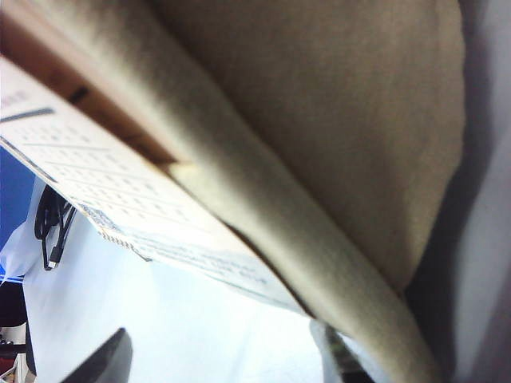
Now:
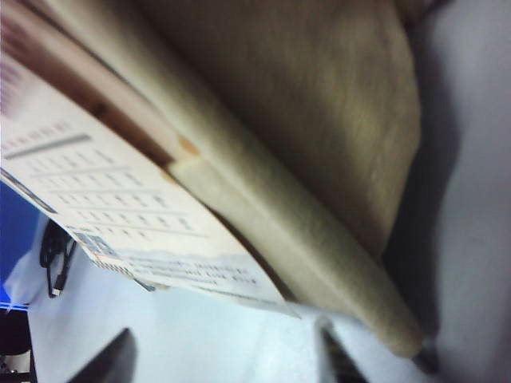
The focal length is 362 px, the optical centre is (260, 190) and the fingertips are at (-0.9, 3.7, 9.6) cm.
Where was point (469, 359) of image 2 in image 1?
out of view
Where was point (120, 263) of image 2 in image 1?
[126, 239]
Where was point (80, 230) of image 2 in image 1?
[82, 202]
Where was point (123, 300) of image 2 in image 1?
[123, 275]
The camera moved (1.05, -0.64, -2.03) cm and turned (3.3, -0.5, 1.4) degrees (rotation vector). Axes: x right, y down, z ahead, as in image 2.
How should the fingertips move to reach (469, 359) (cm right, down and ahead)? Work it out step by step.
Match in image 1: out of view, so can't triangulate
Estimated depth ~ 9.3 cm
Right of the camera = (x - centre x) * depth / focal length = (469 - 260) * 9.3 / 362 = 5.4 cm
Down from the camera = (y - centre y) * depth / focal length = (359 - 190) * 9.3 / 362 = 4.3 cm
Offset = (right, down, depth) - fingertips = (5.4, 4.3, 9.3) - (-0.9, 3.7, 9.6) = (6.3, 0.6, -0.3) cm
Between the fingers? no
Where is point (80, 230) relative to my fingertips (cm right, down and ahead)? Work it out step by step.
Match in image 1: (82, 202)
Lens distortion: small
Without the rotation = (82, 202) rotated by (-3.3, 0.5, -1.4) degrees = (86, 227)
Shift in x = 86 - 80 = 6 px, too small to triangulate
Estimated depth ~ 16.2 cm
Right of the camera = (x - centre x) * depth / focal length = (80 - 260) * 16.2 / 362 = -8.1 cm
Down from the camera = (y - centre y) * depth / focal length = (230 - 190) * 16.2 / 362 = 1.8 cm
Offset = (right, down, depth) - fingertips = (-8.1, 1.8, 16.2) - (-0.9, 3.7, 9.6) = (-7.2, -1.9, 6.6) cm
Between the fingers? no
